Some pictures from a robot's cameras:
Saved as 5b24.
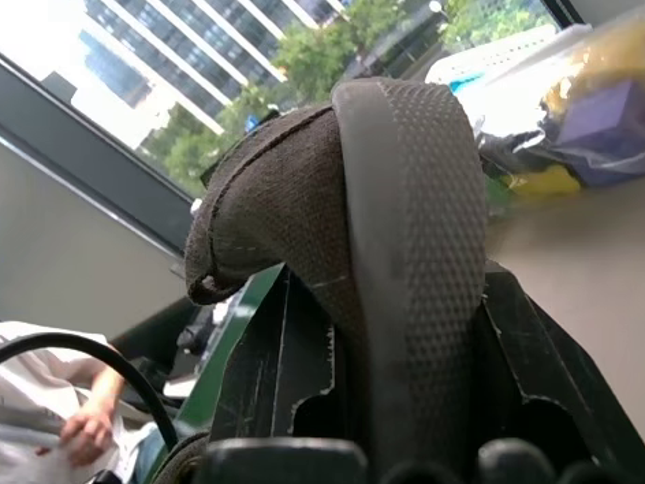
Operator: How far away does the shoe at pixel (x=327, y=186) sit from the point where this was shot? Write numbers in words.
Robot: seven centimetres
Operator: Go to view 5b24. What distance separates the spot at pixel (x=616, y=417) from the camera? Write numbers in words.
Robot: six centimetres
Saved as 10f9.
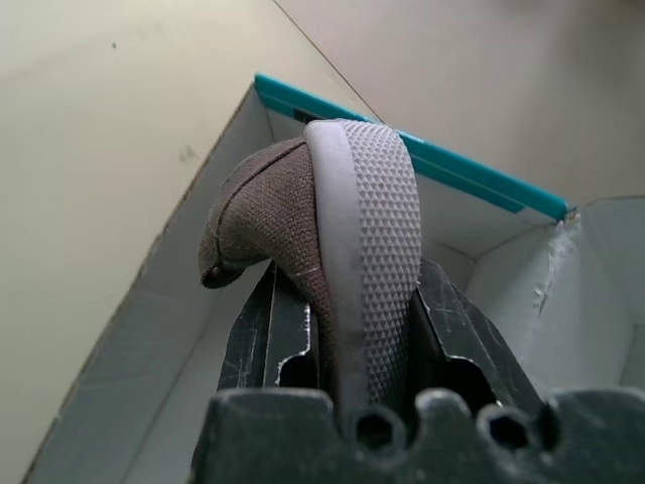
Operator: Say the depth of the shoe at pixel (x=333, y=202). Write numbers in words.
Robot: seven centimetres
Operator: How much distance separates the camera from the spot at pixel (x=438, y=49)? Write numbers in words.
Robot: twenty-six centimetres
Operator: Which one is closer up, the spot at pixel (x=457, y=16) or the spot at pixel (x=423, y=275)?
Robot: the spot at pixel (x=423, y=275)
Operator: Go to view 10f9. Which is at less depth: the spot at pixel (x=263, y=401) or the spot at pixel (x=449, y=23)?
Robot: the spot at pixel (x=263, y=401)
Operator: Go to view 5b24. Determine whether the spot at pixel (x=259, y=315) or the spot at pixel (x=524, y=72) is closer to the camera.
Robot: the spot at pixel (x=259, y=315)
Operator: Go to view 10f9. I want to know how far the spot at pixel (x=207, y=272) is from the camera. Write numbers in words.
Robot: nine centimetres
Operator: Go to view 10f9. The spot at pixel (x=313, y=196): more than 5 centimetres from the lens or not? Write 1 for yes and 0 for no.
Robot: 1
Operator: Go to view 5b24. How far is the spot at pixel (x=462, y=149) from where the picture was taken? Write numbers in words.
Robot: seven centimetres
